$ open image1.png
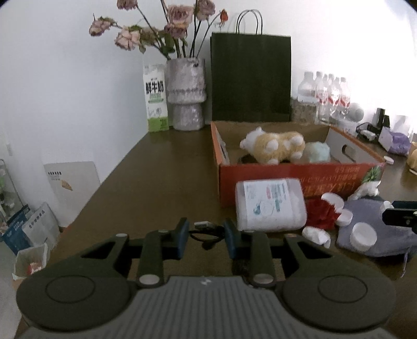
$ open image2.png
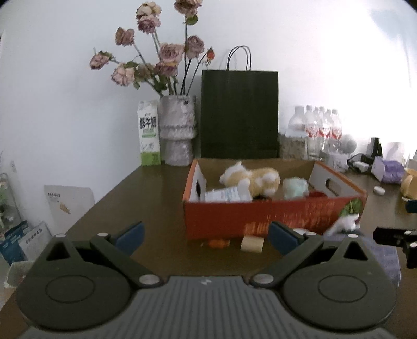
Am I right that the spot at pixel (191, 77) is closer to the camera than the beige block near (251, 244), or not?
no
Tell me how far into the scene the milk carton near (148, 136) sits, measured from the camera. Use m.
Around 0.662 meters.
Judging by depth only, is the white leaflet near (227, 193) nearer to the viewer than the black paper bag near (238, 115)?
yes
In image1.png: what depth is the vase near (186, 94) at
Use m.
0.565 meters, roughly.
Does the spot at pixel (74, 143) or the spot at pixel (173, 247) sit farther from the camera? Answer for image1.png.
The spot at pixel (74, 143) sits farther back.
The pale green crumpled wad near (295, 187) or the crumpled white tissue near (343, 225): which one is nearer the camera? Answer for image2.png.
The crumpled white tissue is nearer.
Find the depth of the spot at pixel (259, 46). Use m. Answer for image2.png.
0.611 meters, roughly.
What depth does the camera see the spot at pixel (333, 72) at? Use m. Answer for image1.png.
I'd estimate 0.586 meters.
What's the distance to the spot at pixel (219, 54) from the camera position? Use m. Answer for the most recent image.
Looks like 0.636 meters.
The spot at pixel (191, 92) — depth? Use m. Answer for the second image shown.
That's 0.679 meters.
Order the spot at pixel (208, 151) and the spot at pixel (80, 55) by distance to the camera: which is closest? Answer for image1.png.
The spot at pixel (208, 151) is nearer.
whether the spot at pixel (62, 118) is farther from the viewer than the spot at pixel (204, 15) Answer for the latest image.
yes
